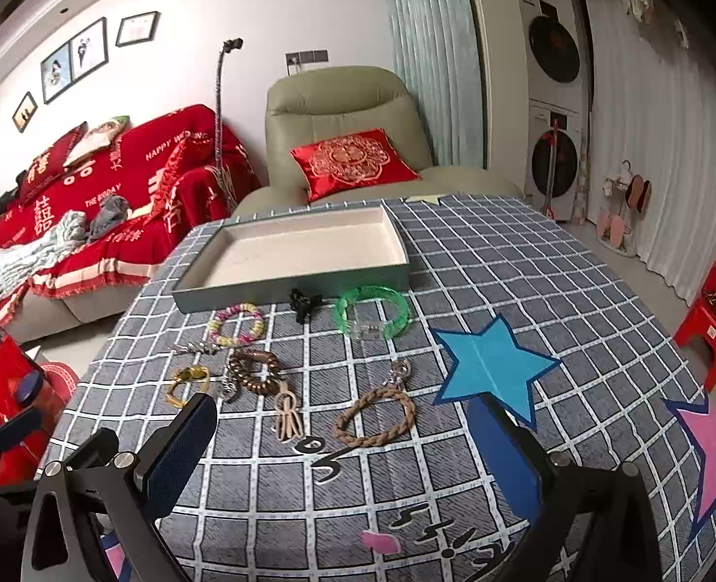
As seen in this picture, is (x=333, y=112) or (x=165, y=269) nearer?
(x=165, y=269)

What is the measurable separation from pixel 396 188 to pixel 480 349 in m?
0.825

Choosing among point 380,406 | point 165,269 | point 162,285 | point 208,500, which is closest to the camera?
point 208,500

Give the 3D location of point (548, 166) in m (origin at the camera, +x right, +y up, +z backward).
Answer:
(1.219, 0.811, -1.498)

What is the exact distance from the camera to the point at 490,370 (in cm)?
23.7

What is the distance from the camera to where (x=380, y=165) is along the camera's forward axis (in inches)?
41.72

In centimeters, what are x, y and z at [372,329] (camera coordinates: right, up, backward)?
(1.4, -3.7, -28.9)

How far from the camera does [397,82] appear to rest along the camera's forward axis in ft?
4.190

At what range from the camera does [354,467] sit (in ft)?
0.582

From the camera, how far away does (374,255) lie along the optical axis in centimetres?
41.2

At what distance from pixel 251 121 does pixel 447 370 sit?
186.9 cm

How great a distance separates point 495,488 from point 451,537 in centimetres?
4.5

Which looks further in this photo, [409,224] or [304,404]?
[409,224]

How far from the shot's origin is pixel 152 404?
0.730 feet

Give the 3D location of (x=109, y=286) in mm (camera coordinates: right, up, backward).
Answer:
(-1081, 43, -966)

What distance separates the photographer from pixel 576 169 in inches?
63.30

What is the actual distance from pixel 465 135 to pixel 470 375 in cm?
127.7

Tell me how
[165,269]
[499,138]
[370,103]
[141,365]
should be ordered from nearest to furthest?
[141,365], [165,269], [499,138], [370,103]

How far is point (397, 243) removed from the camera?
0.418 metres

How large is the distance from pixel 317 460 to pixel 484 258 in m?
0.337

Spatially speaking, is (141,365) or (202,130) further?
(202,130)

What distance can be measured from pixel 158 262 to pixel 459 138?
1398 mm

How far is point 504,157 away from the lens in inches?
47.99
